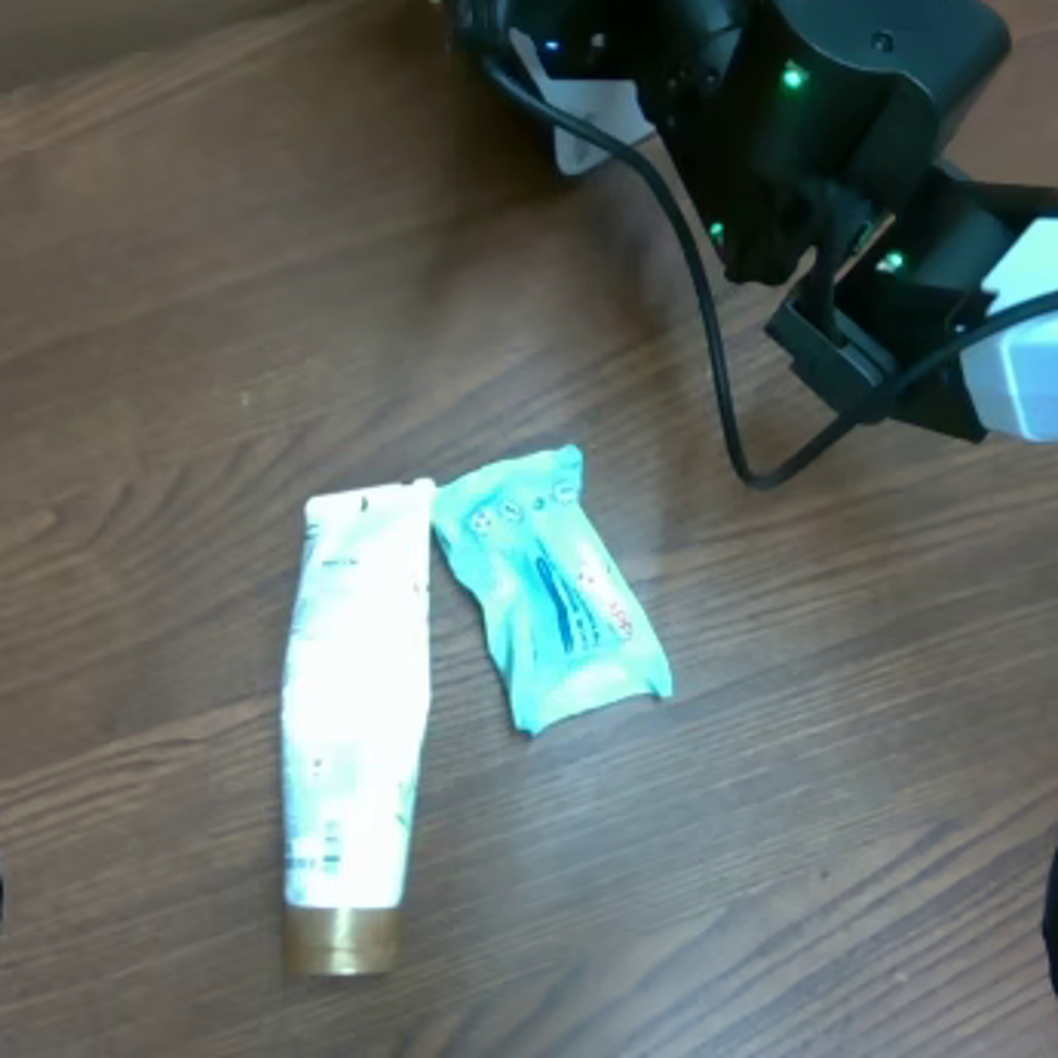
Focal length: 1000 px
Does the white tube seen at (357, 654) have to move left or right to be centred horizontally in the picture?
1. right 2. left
1. right
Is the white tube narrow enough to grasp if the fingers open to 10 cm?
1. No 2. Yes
2. Yes
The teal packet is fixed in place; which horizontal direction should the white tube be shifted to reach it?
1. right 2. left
1. right
